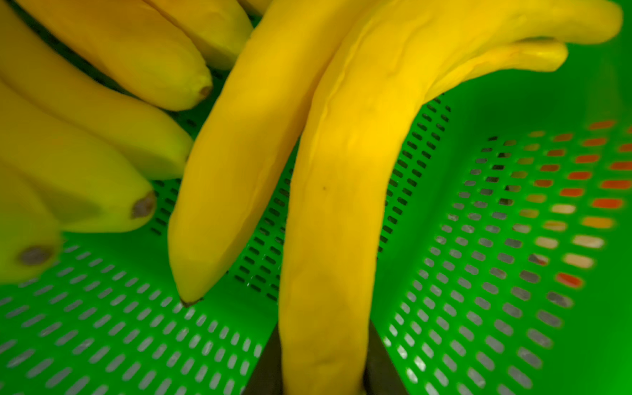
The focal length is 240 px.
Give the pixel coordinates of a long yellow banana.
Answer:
[327,226]

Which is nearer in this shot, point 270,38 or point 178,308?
point 270,38

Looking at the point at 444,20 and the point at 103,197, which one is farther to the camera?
the point at 103,197

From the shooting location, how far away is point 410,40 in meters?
0.063

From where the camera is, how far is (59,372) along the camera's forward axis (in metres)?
0.093

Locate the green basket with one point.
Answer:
(527, 96)

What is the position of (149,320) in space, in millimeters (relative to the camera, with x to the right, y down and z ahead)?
(-87, 60, 126)

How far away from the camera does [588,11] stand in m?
0.086

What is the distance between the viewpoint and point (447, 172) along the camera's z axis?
0.166 metres

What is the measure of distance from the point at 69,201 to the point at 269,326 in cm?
11.9

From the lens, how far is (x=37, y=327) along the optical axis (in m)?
0.097

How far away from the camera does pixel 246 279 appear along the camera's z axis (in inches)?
6.20

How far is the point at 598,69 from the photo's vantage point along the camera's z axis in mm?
107

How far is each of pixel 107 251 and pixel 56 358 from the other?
2.25 inches

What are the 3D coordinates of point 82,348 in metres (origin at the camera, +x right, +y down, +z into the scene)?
(-0.098, 0.059, 0.101)

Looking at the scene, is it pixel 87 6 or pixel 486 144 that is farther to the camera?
pixel 486 144

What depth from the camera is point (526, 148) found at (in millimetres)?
140

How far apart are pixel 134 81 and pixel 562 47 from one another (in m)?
0.184

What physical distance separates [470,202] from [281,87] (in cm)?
14.1
